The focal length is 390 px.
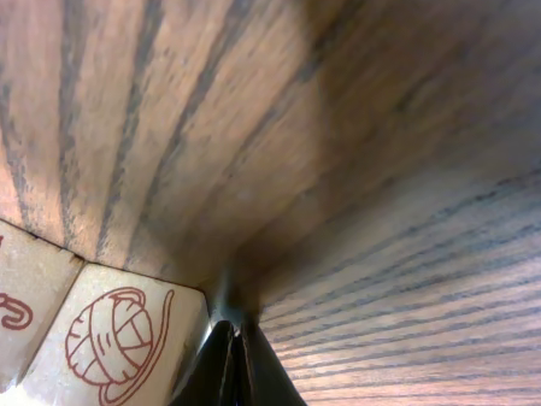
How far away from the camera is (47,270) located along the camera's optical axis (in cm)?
7.9

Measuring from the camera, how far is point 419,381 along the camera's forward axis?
9.9 cm

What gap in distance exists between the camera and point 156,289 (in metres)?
0.08

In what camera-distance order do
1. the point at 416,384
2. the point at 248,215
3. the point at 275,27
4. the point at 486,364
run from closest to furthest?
the point at 275,27 < the point at 248,215 < the point at 486,364 < the point at 416,384

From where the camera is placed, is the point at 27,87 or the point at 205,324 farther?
the point at 205,324

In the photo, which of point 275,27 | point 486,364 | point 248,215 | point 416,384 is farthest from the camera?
point 416,384

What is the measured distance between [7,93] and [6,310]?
0.05 meters

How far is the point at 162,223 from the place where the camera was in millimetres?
65

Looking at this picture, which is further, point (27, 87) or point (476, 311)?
point (476, 311)

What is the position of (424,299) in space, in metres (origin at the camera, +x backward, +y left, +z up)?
(-0.066, -0.025, -0.016)

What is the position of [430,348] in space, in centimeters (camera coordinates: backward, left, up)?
(-8.2, -3.2, -2.9)

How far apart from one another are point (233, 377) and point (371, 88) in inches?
2.46

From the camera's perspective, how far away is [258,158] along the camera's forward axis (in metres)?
0.05

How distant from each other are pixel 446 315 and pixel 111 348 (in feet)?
0.21

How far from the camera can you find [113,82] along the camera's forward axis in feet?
0.14

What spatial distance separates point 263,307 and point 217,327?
0.038 ft

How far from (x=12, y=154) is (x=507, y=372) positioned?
101 mm

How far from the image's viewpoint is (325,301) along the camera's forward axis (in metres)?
0.07

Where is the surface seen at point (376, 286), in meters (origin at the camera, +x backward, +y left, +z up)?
(-0.066, -0.017, -0.014)

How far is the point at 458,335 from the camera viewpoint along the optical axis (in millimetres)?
74

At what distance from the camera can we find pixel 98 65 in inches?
1.60

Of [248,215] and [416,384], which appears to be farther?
[416,384]

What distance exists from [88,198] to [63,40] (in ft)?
0.10
